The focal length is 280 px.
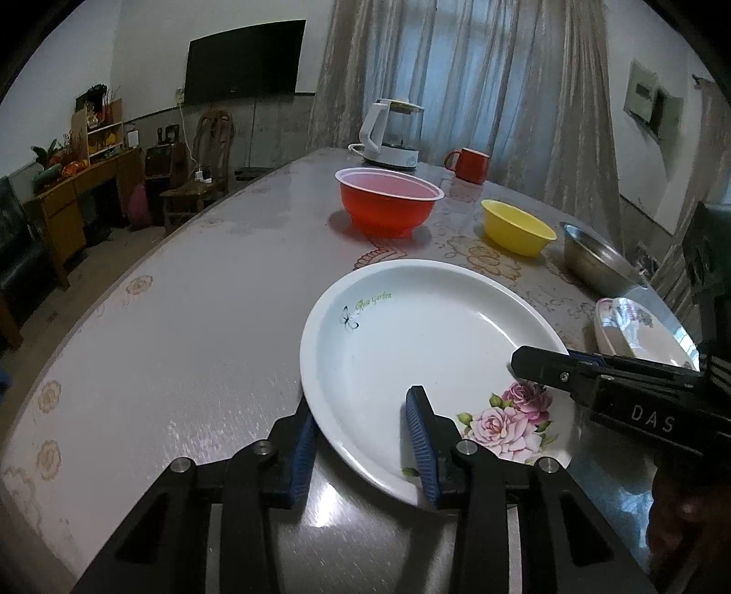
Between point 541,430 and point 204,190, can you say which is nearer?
point 541,430

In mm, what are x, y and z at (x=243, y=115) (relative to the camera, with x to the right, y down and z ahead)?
(-890, -1512, 1543)

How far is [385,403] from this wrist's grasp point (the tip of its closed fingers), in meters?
0.012

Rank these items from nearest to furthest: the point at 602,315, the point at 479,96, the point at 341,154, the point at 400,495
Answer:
the point at 400,495, the point at 602,315, the point at 341,154, the point at 479,96

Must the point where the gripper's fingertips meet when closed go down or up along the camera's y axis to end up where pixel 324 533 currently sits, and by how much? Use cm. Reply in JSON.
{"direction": "down", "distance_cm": 5.0}

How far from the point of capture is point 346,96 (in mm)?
1397

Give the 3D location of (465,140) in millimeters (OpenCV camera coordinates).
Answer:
(665, -1160, 1475)

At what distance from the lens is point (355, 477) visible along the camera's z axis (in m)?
0.107

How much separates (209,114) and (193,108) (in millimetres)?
218

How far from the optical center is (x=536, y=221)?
0.342 metres

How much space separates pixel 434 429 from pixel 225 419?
9.5 cm

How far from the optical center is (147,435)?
0.322 feet

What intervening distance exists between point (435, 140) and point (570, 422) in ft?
6.176

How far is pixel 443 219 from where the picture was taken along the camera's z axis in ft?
1.178

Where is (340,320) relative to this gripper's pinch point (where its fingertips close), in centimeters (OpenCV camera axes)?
(-1.2, -3.4, 1.6)

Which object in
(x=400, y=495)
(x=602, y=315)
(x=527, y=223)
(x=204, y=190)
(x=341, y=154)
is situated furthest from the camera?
(x=204, y=190)

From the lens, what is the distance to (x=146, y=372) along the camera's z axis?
4.87 inches

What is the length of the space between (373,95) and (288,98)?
604mm

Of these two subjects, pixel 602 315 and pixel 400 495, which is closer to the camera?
pixel 400 495

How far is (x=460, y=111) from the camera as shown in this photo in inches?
53.05

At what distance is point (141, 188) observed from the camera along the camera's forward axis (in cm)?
166.9

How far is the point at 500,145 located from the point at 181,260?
1.955 meters

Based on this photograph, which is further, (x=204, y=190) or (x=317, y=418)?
(x=204, y=190)

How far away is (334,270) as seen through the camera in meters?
0.221

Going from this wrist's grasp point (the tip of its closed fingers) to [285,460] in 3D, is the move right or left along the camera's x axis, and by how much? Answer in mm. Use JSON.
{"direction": "left", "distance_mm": 23}

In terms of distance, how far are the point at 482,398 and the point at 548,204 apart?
76.50 inches

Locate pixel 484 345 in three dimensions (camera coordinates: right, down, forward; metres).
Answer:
(0.075, 0.016, 0.161)
